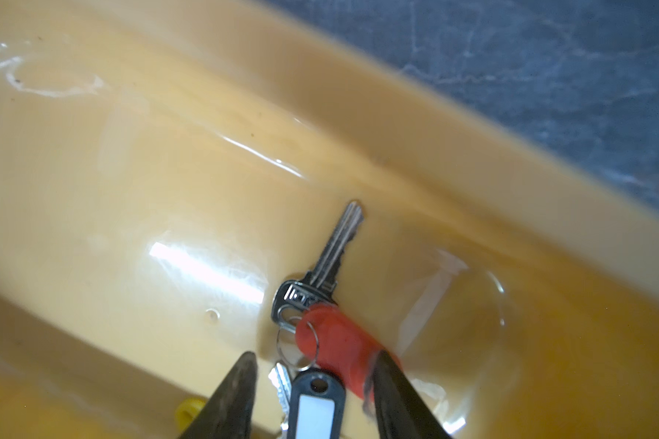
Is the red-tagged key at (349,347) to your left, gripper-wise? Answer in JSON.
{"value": false}
